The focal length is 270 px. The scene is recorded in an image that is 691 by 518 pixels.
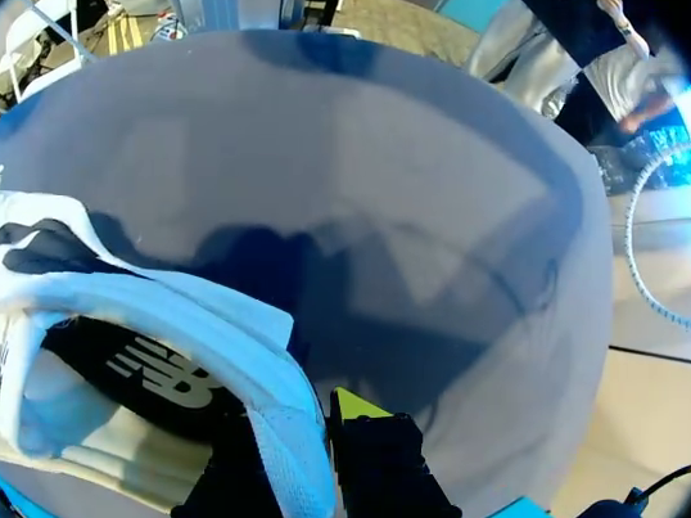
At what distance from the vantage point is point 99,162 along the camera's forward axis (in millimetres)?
155

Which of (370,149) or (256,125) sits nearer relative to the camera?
(256,125)

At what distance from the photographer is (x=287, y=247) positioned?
0.636ft

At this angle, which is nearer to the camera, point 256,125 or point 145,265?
point 145,265

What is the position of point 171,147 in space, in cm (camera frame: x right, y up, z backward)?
(-13.8, 9.6, -17.6)

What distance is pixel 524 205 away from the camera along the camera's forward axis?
267mm

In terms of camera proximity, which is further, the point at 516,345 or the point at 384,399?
the point at 516,345

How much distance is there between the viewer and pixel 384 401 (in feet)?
0.671

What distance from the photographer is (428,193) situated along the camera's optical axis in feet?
0.753

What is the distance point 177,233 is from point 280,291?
9.0 centimetres

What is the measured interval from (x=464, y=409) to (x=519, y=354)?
0.094 metres

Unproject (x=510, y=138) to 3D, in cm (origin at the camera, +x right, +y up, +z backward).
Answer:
(21.2, 15.7, -27.4)

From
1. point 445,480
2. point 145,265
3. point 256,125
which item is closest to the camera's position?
point 145,265

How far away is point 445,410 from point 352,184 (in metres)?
0.222

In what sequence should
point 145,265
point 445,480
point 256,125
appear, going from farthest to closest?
point 445,480, point 256,125, point 145,265

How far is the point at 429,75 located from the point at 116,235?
34.9 centimetres

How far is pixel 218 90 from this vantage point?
0.189 metres

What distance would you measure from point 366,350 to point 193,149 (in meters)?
0.212

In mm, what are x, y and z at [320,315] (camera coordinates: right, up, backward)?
(-18, -41, -196)

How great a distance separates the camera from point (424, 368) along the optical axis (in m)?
0.216

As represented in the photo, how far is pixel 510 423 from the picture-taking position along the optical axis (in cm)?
24.6

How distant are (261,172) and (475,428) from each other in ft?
1.067

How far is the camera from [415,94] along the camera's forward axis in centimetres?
23.9
